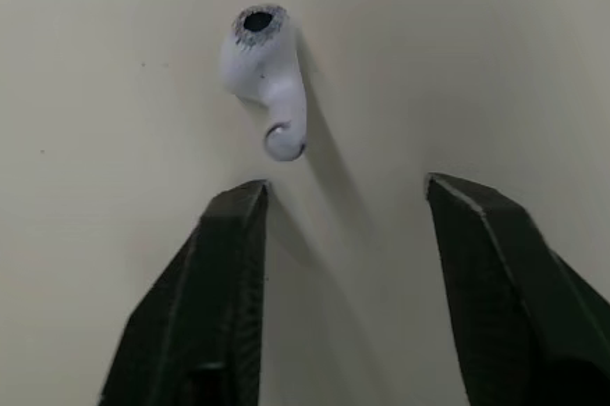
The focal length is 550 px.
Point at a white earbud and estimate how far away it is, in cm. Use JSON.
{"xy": [261, 61], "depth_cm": 8.9}
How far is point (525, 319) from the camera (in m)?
0.062
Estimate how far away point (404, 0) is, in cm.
10.0
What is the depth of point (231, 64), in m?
0.089
